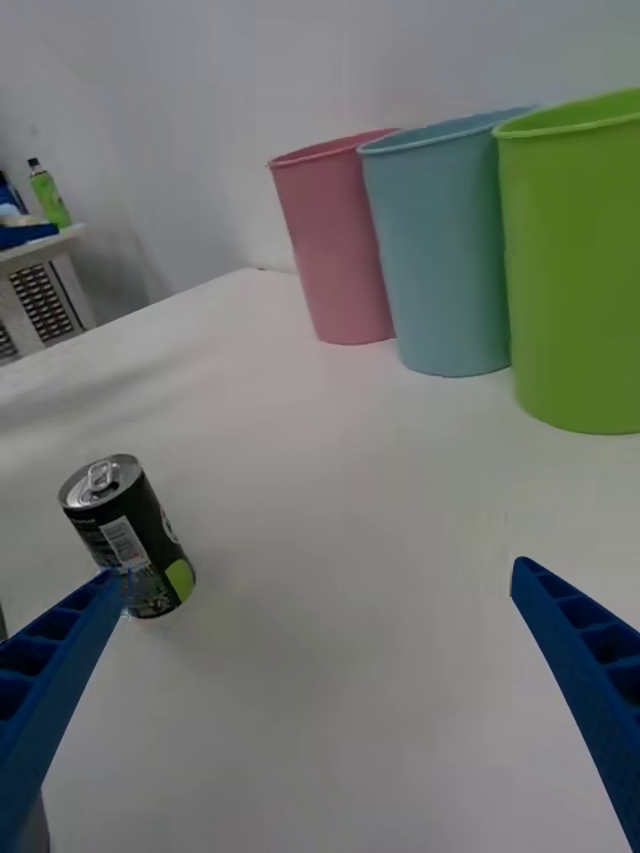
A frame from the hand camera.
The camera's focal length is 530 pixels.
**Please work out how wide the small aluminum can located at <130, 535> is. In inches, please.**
2.0 inches

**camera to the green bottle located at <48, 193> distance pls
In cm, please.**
160.2 centimeters

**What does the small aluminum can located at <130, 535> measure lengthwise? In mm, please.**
113 millimeters

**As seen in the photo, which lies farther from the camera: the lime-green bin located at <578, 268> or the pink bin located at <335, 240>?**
the pink bin

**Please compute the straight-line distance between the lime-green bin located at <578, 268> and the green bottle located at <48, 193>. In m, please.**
1.718 meters

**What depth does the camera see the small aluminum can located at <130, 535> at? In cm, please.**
31.9 centimeters

